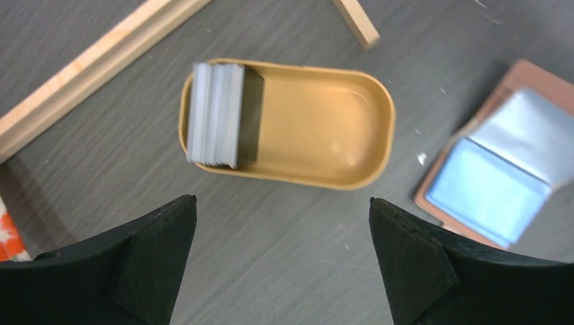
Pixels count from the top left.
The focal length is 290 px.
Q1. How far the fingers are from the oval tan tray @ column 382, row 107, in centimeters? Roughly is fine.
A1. About 16 cm straight-line.

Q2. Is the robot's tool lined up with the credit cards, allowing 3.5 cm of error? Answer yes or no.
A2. no

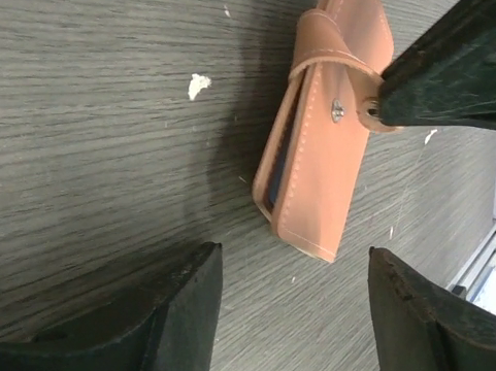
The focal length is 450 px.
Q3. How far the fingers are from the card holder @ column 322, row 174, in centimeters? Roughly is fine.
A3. About 3 cm straight-line.

